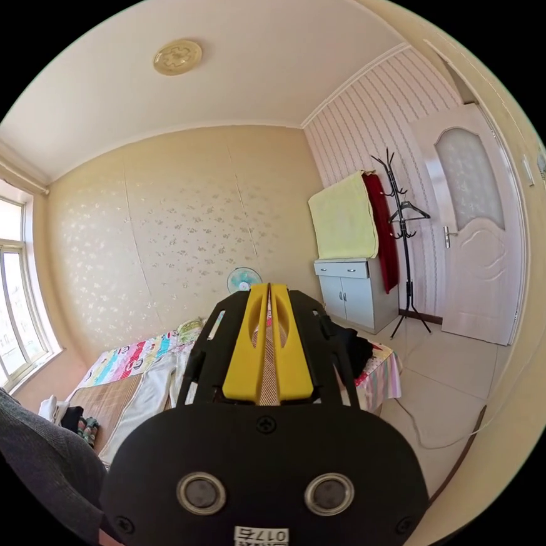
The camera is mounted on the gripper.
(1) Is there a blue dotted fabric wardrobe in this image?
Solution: No.
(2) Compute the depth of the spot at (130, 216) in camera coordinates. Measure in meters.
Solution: 1.58
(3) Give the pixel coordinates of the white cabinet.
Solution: (353, 293)
